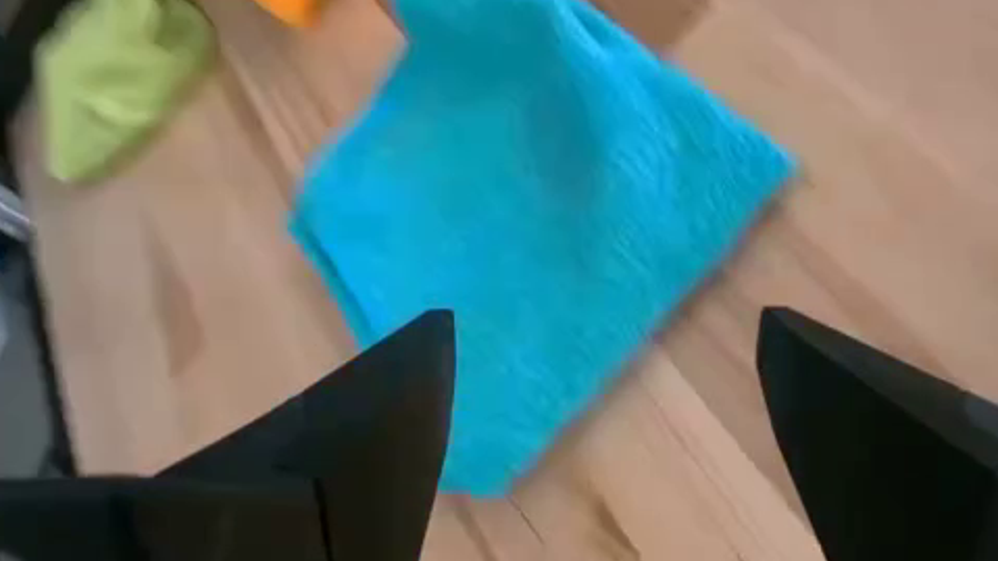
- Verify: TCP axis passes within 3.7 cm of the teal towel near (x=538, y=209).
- Yes.
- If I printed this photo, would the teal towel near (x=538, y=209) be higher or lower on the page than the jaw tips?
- Higher.
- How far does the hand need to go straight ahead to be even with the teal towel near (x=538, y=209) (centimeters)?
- About 11.8 cm.
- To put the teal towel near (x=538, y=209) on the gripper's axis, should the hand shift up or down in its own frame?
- Down.
